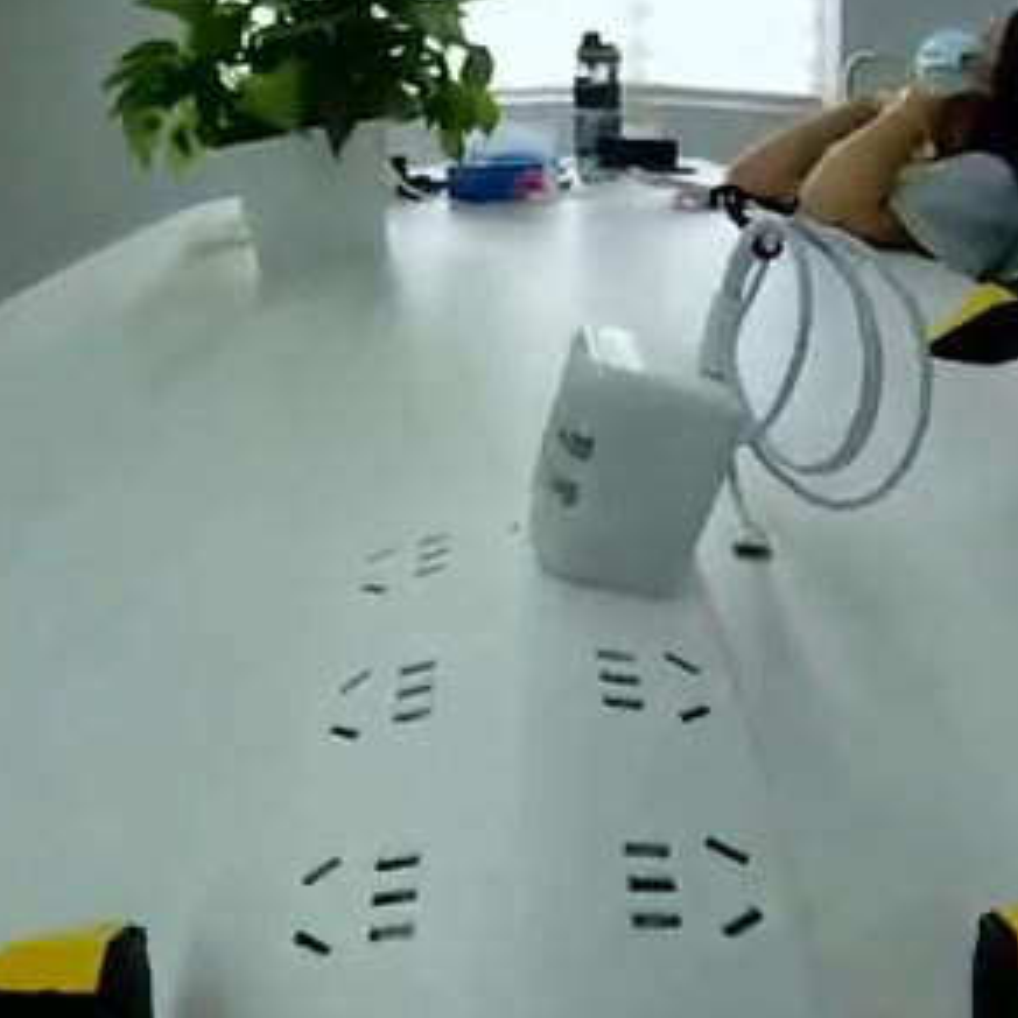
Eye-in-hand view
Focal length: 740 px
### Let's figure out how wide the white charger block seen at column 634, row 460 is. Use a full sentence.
A gripper closing on the white charger block seen at column 634, row 460 needs an opening of about 3.8 cm.

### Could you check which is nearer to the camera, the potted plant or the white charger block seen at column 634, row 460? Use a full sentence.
Of the potted plant and the white charger block seen at column 634, row 460, the camera is closer to the white charger block.

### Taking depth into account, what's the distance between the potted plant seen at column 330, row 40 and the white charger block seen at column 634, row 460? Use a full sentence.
Measured point to point, the potted plant seen at column 330, row 40 and the white charger block seen at column 634, row 460 are 54.3 cm apart.

